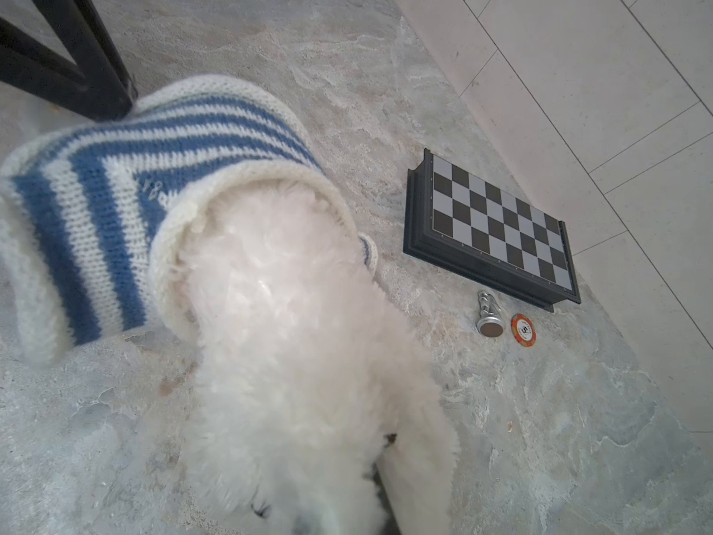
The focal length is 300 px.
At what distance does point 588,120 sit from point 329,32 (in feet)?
1.31

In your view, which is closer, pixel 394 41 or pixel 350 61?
pixel 350 61

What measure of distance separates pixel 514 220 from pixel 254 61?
1.260ft

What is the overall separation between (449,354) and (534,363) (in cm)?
13.6

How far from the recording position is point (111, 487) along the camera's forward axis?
0.17 meters

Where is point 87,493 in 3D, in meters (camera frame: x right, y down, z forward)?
(-0.170, 0.132, 0.169)

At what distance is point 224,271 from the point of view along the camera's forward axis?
83mm

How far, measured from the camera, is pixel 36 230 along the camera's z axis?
0.258ft

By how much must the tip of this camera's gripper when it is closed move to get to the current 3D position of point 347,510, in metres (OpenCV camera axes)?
(0.005, -0.009, -0.031)

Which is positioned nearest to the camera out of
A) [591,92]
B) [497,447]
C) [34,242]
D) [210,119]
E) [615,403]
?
[34,242]

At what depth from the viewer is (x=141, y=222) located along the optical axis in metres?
0.08

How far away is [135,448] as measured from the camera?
0.618 ft

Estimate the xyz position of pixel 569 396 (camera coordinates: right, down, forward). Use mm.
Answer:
(273, 156, 396)

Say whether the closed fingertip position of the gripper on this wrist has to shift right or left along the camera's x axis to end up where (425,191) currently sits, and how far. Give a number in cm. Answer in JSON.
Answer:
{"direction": "right", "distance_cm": 8.6}

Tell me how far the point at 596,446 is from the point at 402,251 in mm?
334

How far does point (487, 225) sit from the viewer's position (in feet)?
1.29

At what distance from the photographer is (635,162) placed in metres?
0.46

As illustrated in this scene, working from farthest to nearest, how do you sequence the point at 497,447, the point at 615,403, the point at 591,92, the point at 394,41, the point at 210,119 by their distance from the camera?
the point at 394,41, the point at 591,92, the point at 615,403, the point at 497,447, the point at 210,119

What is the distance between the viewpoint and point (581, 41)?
1.504 feet

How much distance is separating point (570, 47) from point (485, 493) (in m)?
0.56

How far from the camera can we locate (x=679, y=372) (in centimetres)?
48.6

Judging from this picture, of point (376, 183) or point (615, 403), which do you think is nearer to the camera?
point (376, 183)

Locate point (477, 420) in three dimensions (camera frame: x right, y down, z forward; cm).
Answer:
(12.7, 15.3, 31.9)

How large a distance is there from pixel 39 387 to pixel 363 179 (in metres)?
0.34

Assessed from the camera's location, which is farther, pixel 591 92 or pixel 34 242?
pixel 591 92

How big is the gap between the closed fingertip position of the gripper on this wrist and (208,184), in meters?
0.09

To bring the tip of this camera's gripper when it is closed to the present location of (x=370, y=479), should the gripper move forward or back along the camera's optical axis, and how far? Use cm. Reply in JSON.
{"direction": "back", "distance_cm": 2.5}
